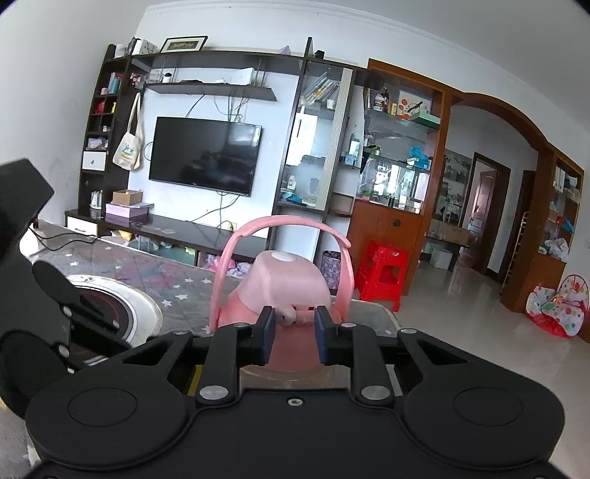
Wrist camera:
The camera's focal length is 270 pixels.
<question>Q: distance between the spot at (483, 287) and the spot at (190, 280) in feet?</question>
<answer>13.9 ft</answer>
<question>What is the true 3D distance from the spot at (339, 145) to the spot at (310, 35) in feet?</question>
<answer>4.1 ft</answer>
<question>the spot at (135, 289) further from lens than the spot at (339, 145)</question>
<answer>No</answer>
